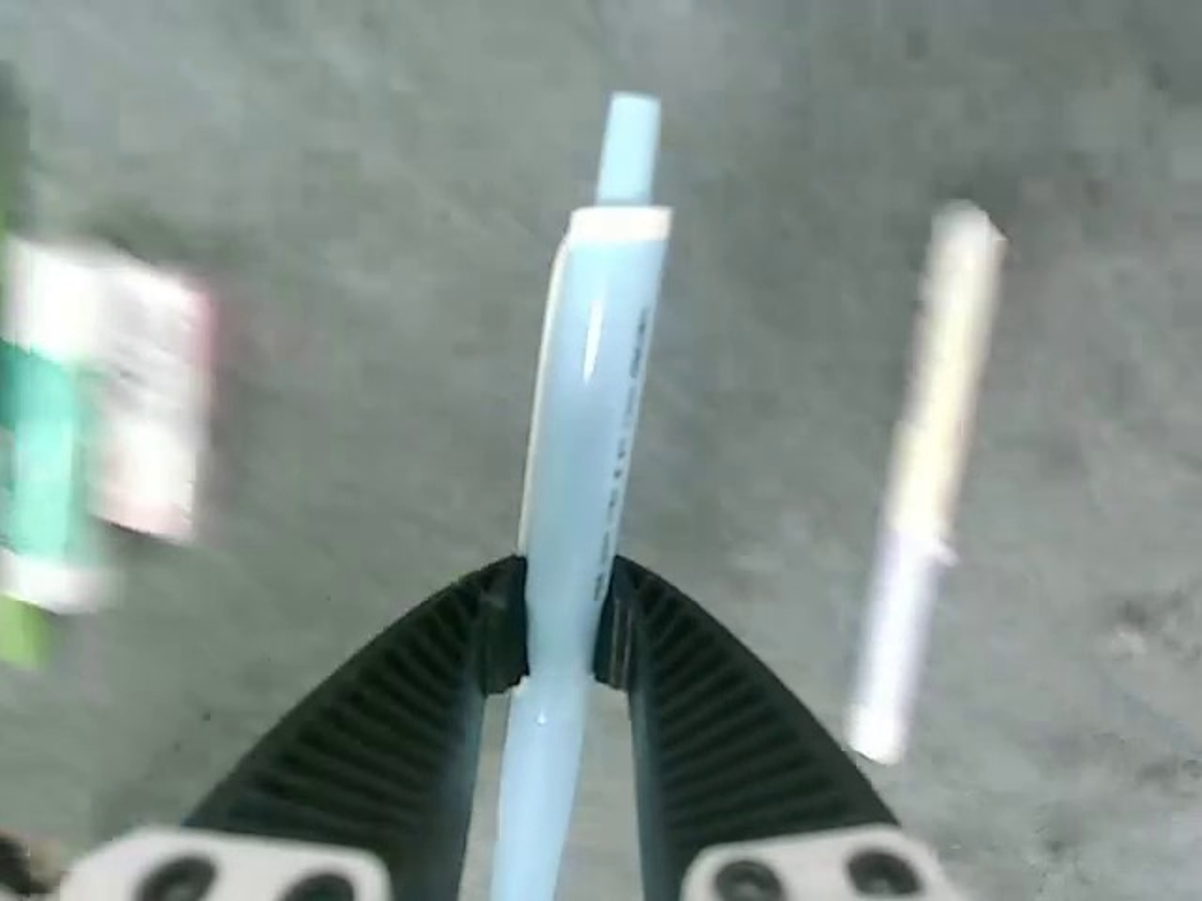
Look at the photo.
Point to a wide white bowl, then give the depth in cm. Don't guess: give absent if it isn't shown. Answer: absent
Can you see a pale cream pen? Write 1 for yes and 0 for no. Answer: 1
